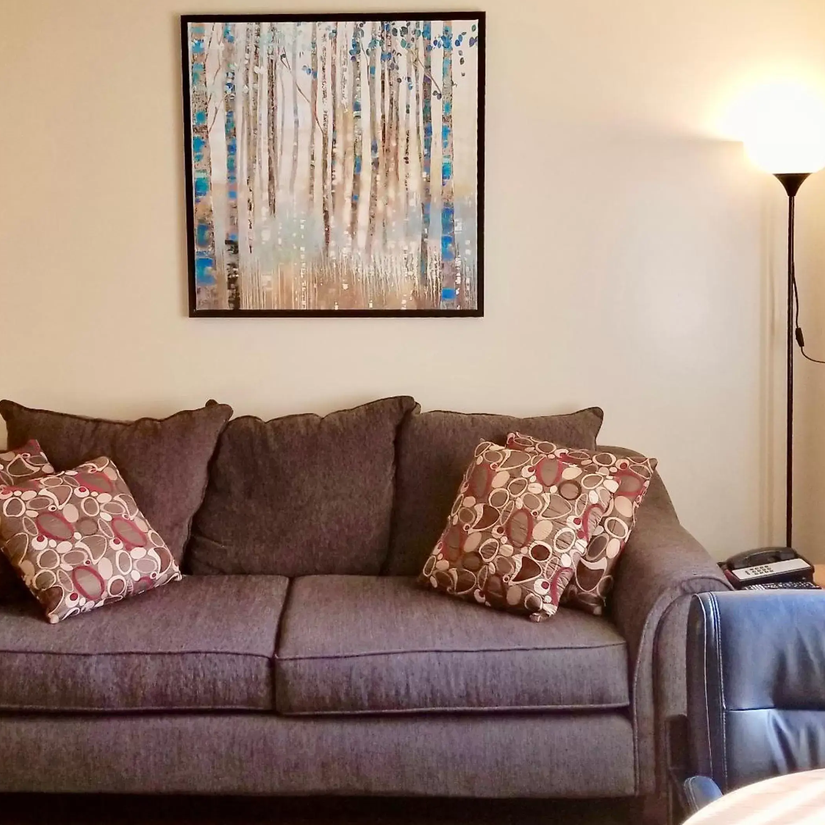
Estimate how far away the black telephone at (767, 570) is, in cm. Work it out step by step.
Opposite edges: (722, 569), (813, 567)
Physical size across the line of sight ≈ 26.1 cm
Apparent size = √((813 - 722)² + (569 - 567)²) = 91 px
Focal length ≈ 1100 px
Distance = focal length × physical size / apparent size = 1100 × 26.1 / 91 = 315.5 cm
